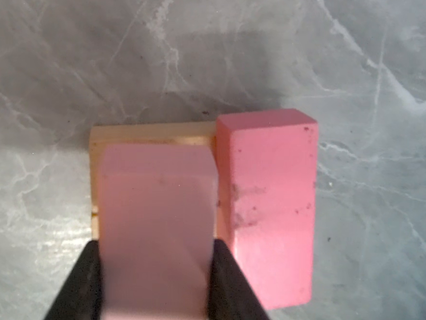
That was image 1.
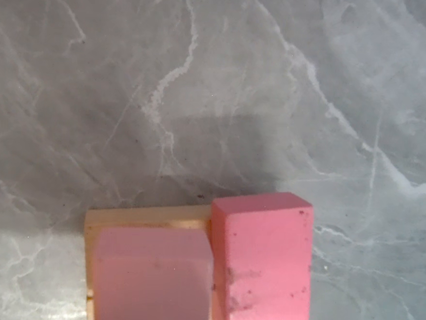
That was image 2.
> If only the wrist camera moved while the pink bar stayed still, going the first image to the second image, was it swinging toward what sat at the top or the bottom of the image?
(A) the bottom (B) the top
(B) the top
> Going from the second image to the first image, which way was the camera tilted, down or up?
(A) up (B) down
(B) down
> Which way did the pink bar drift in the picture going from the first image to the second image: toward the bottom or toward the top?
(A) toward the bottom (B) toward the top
(A) toward the bottom
